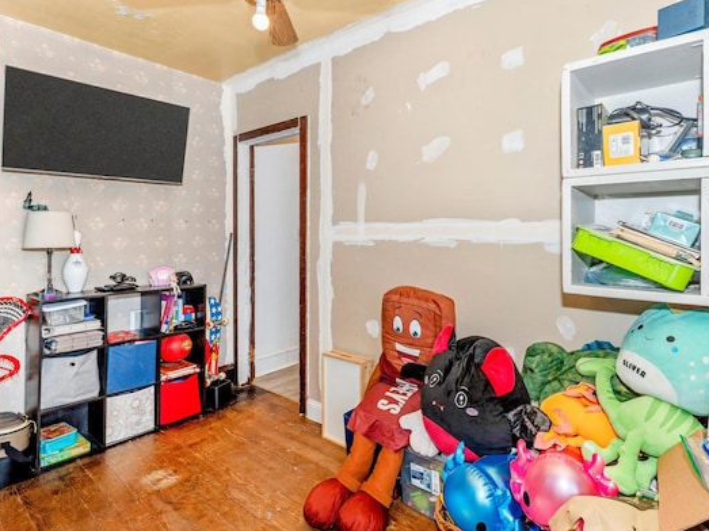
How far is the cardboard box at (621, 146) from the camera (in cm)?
150.3
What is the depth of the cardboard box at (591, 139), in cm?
157.9
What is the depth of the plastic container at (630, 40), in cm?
150.0
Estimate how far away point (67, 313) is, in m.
2.551
